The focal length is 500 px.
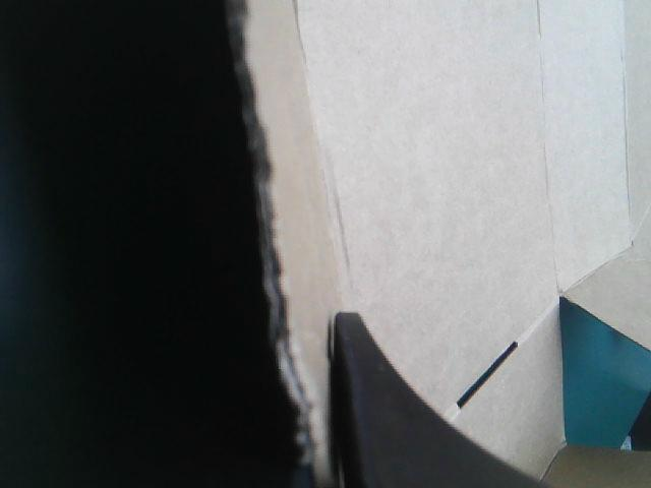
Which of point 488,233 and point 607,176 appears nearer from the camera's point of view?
point 488,233

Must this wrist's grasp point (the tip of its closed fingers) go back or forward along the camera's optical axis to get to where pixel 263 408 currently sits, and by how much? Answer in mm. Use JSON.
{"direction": "back", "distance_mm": 42}

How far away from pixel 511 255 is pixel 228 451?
0.708 ft

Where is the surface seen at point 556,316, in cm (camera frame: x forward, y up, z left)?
(29.8, -5.8, -13.8)

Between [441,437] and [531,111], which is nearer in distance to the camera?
[441,437]

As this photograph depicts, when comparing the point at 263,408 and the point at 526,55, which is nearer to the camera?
the point at 263,408

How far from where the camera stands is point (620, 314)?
299 millimetres

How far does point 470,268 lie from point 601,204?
184 millimetres

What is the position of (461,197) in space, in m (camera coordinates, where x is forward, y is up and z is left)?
(0.217, 0.009, -0.060)

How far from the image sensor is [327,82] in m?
0.156

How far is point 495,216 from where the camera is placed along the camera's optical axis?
0.240 m

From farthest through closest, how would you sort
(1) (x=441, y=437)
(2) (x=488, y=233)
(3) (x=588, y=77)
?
(3) (x=588, y=77)
(2) (x=488, y=233)
(1) (x=441, y=437)

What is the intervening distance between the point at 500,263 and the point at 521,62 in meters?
0.101

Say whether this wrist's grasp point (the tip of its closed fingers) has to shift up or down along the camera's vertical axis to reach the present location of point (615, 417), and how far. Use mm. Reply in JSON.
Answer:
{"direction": "down", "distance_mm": 85}

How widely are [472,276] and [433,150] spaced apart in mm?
63

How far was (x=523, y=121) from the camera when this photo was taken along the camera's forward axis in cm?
25.8

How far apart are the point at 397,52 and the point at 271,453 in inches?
5.93

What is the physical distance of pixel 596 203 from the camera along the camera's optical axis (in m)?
0.345

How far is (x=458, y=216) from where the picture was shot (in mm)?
215

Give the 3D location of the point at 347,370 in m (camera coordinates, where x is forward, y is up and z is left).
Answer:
(0.090, -0.027, -0.005)

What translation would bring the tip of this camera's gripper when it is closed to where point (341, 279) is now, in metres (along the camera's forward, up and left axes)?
(0.044, 0.012, -0.005)

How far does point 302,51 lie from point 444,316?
0.123 metres

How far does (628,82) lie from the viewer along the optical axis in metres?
0.382

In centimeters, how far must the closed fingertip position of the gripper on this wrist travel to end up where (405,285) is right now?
7.6

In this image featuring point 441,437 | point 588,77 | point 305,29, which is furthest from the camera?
point 588,77

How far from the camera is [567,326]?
302 mm

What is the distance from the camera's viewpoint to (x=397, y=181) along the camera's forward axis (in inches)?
7.23
